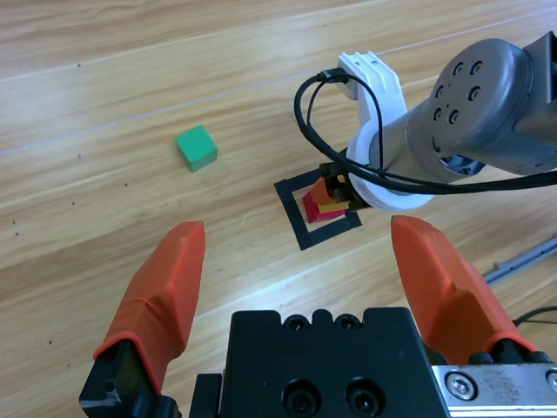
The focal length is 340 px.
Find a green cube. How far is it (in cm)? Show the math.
Position in the image: (196, 145)
Endpoints: (188, 132), (206, 164)
Size in pixels = √((206 − 188)² + (164 − 132)²) = 37 px
Actual size ≈ 4.8 cm
Depth = focal length × actual size ÷ size in pixels = 340 × 4.8 ÷ 37 = 44.1 cm
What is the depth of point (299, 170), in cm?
50.6
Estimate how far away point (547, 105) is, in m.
0.18
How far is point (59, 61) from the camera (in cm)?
47.2
